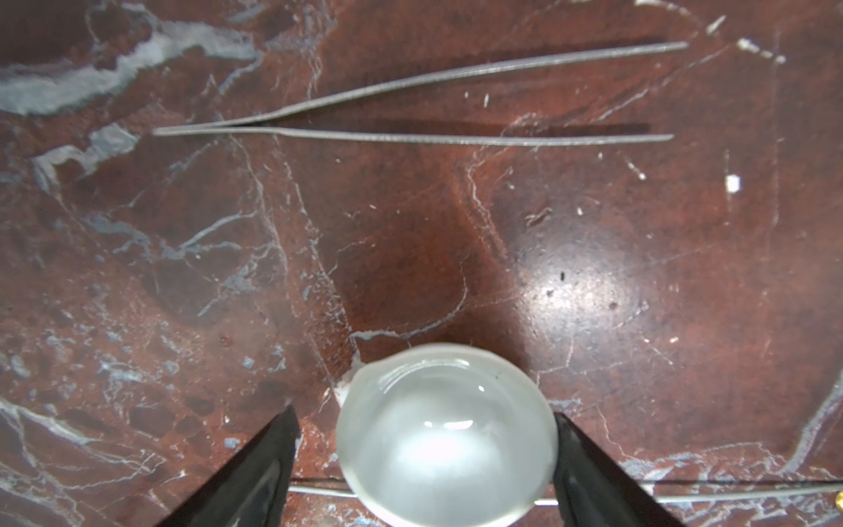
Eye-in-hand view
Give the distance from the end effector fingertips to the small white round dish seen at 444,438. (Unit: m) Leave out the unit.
0.009
